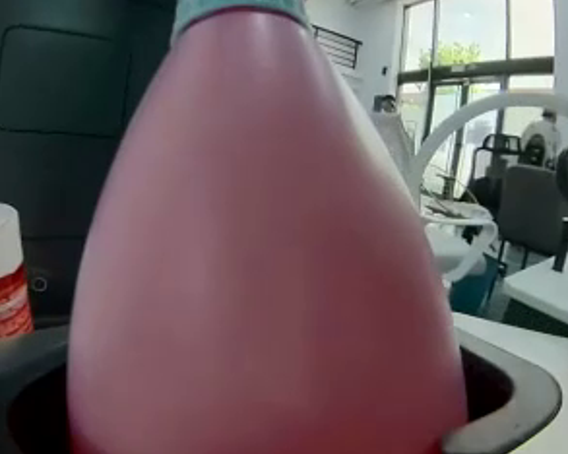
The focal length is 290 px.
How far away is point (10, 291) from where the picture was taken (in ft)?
0.48

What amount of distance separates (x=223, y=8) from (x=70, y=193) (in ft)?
1.15

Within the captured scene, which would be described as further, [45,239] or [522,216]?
[522,216]

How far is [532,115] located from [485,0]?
233.8 cm

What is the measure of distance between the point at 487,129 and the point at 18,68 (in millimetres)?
5861

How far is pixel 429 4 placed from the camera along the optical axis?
465.1cm

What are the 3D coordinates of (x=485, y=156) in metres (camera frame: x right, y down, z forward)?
(1.870, -0.602, 2.364)

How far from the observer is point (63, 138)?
287 mm

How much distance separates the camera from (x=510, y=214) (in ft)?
4.49

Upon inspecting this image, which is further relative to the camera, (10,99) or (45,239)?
(45,239)

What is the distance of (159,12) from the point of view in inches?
12.10

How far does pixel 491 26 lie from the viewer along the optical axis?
384.0 centimetres

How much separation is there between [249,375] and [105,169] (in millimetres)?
374

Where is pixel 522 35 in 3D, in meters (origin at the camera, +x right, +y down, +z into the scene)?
(4.057, -3.009, 3.482)

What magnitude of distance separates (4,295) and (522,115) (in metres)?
5.76

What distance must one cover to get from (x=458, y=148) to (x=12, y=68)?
5.85 metres

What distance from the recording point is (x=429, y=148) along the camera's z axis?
0.27 meters

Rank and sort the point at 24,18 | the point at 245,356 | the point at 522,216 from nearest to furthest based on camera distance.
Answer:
the point at 245,356 < the point at 24,18 < the point at 522,216

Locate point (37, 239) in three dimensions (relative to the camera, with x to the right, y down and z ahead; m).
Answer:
(-0.305, 0.025, 0.299)

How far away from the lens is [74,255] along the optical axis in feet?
1.10

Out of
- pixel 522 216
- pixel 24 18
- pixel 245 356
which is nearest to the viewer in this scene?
pixel 245 356

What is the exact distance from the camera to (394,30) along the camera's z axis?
5.21 m
